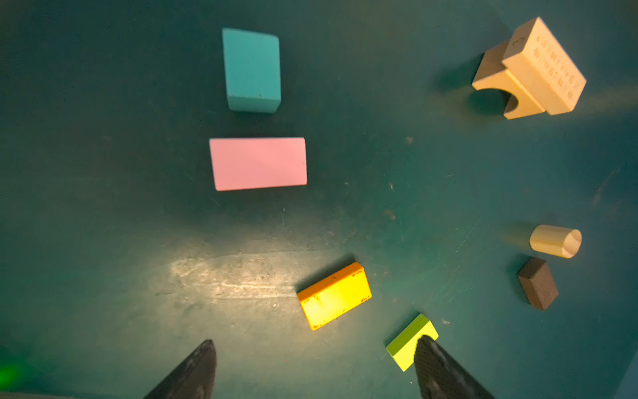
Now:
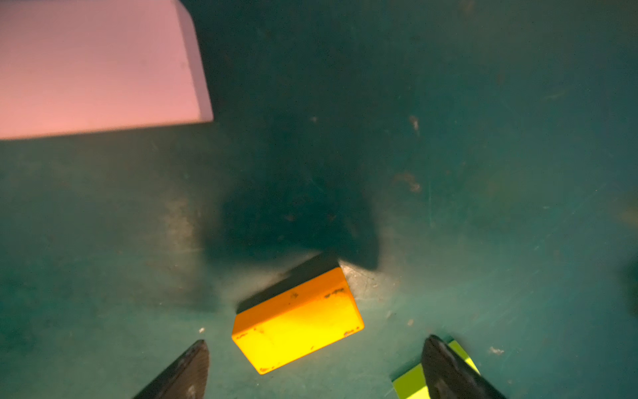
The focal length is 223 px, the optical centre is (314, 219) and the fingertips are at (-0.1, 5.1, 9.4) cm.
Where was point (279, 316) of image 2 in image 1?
[328, 288]
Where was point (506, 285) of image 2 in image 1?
[444, 275]
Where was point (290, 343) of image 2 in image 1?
[332, 307]
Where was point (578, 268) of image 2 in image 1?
[480, 265]
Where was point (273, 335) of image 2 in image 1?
[323, 301]
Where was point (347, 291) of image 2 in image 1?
[363, 273]
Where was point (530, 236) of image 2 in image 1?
[452, 245]
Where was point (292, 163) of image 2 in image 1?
[335, 204]
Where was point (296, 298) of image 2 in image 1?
[335, 278]
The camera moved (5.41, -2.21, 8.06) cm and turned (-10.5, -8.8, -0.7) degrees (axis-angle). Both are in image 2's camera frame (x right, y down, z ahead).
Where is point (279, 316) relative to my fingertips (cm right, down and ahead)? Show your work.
In image 1: (328, 288)
Lens distortion: small
Corrected for the turn = (328, 288) rotated by (10.5, 8.8, 0.7) degrees = (361, 246)
Disparity in x = 361 − 279 = 82 px
Pixels from centre = 361 − 314 = 47 px
Depth = (focal length × move right − pixels from centre × move ahead) ÷ disparity = (223 × 5.41 − 47 × 8.06) ÷ 82 = (1206.43 − 378.82) ÷ 82 = 827.61 ÷ 82 = 10.1 cm
Right of the camera ≈ -1.6 cm
Down from the camera ≈ 4.1 cm
Offset = (right, down, depth) − fingertips = (-1.6, 4.1, 10.1) − (-0.1, 5.1, 9.4) = (-1.5, -1.0, 0.7) cm
Is that point where the fingertips would close? maybe
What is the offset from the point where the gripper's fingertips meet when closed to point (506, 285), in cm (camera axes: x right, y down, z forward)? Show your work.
In image 1: (444, 275)
Lens distortion: small
Corrected for the turn = (444, 275) rotated by (10.5, 8.8, 0.7) degrees = (489, 239)
Disparity in y = 239 − 285 = -46 px
Pixels from centre = 239 − 219 = 20 px
Depth = (focal length × move down − pixels from centre × move ahead) ÷ disparity = (223 × (-2.21) − 20 × 8.06) ÷ (-46) = (-492.83 − 161.2) ÷ (-46) = -654.03 ÷ (-46) = 14.2 cm
Right of the camera ≈ 12.3 cm
Down from the camera ≈ 3.8 cm
Offset = (right, down, depth) − fingertips = (12.3, 3.8, 14.2) − (-0.1, 5.1, 9.4) = (12.4, -1.3, 4.8) cm
Is that point where the fingertips would close? no
